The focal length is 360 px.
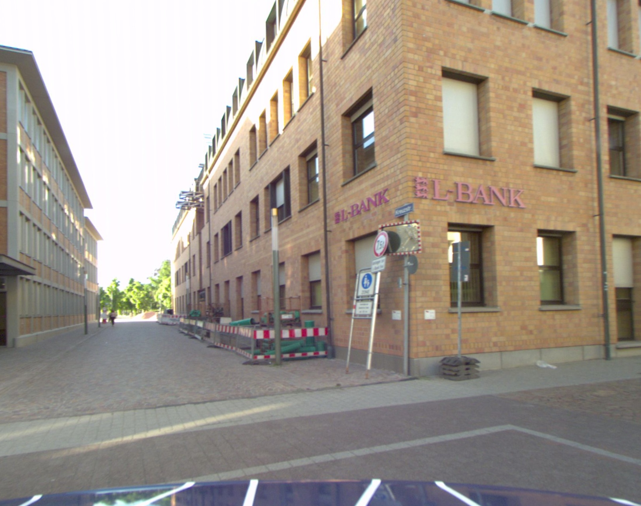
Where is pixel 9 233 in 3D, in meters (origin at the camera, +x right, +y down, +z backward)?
(-14.36, -1.00, -14.59)

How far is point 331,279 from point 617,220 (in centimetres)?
819

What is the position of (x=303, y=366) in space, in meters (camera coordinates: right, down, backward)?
(-0.55, 3.29, -10.23)

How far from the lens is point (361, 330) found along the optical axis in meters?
10.0

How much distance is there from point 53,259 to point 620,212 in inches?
1123

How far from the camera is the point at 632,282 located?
12894 millimetres

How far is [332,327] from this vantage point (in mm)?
11311

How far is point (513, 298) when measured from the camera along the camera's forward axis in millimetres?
9951

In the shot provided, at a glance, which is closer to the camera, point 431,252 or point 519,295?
point 431,252

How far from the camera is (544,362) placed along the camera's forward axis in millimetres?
10183

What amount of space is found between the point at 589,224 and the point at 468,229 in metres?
4.21

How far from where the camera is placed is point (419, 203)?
8900 millimetres

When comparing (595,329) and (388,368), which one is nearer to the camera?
(388,368)

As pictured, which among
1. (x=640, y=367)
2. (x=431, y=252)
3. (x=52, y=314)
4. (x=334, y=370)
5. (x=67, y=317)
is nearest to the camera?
(x=431, y=252)

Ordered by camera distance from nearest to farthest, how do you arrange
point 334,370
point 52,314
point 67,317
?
point 334,370, point 52,314, point 67,317

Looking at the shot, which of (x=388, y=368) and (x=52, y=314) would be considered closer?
(x=388, y=368)

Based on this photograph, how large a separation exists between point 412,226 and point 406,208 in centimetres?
63

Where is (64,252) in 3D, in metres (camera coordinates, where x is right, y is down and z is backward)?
(-20.15, -0.23, -25.45)

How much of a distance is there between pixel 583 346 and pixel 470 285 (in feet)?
16.5

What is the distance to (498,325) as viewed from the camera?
960cm

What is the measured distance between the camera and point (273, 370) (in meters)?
9.68

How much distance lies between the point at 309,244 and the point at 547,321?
6.96m

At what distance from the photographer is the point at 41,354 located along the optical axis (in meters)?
12.6
